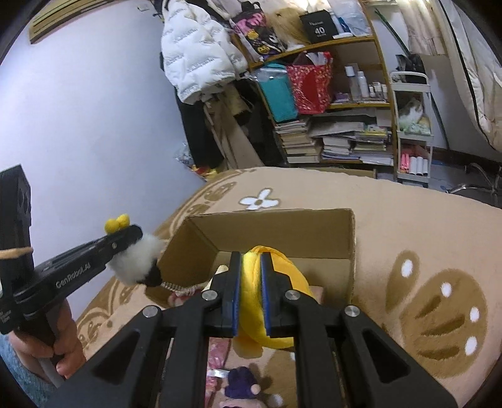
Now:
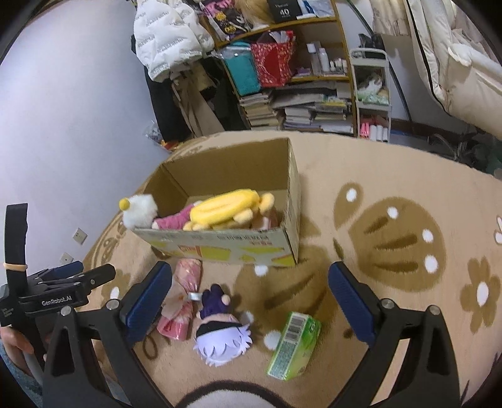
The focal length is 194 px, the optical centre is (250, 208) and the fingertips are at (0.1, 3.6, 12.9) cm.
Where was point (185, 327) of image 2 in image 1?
[207, 398]
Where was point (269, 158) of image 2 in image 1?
[326, 228]
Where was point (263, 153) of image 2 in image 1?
[320, 222]
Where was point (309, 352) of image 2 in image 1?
out of view
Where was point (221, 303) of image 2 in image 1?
[250, 392]
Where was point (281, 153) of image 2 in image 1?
[342, 225]
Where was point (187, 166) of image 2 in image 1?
[220, 223]
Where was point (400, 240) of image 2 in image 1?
[449, 324]
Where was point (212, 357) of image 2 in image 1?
out of view
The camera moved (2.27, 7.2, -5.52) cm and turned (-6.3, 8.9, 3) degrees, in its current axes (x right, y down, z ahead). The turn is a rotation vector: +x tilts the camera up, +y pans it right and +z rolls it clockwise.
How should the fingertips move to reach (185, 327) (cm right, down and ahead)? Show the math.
Same point in image 1: (207, 398)
Lens distortion: too large to triangulate
Depth ≈ 23.3 cm
Right of the camera ≈ -9.4 cm
Down from the camera ≈ 17.3 cm
Offset = (right, down, depth) - fingertips = (-9.4, 17.3, 23.3) - (0.1, 3.6, 12.9) = (-9.5, 13.7, 10.4) cm
Is that point where the fingertips would close? no
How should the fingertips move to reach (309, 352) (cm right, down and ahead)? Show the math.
Same point in image 1: out of view, so can't triangulate
Depth ≈ 15.7 cm
Right of the camera ≈ 6.3 cm
Down from the camera ≈ 15.3 cm
Offset = (right, down, depth) - fingertips = (6.3, 15.3, 15.7) - (0.1, 3.6, 12.9) = (6.2, 11.7, 2.8) cm
Is that point where the fingertips would close? no
